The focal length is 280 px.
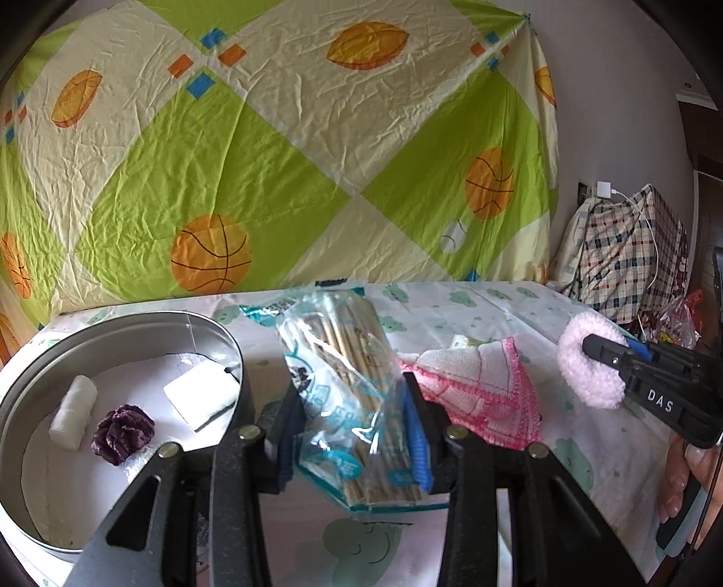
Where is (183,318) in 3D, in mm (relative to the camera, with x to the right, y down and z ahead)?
(-185, 23, 246)

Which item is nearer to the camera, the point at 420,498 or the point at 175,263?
the point at 420,498

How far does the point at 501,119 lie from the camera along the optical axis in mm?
455

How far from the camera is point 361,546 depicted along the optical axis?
110mm

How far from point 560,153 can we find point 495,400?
0.739 metres

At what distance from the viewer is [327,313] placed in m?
0.110

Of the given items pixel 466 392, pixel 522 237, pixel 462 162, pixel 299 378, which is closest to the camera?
pixel 299 378

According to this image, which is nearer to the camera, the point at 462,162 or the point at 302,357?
the point at 302,357

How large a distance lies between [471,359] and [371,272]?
1.199 feet

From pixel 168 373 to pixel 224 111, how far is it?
379 millimetres

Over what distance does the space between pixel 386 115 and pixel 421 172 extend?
0.413 ft

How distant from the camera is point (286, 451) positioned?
2.81 inches

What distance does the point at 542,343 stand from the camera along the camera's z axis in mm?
334

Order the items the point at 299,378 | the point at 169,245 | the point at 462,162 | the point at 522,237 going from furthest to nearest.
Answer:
the point at 522,237, the point at 462,162, the point at 169,245, the point at 299,378

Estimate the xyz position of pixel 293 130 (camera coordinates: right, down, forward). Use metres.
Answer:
(-0.102, -0.255, 0.370)

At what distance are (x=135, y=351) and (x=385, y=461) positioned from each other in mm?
315

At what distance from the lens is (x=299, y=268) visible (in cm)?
48.5

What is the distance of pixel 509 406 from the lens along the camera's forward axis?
152 mm

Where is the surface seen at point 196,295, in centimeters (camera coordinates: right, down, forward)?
(-29.6, 0.0, 43.8)

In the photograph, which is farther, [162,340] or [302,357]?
[162,340]

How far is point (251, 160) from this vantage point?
14.56 inches

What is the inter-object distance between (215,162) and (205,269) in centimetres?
18.1

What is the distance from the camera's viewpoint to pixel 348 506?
71mm
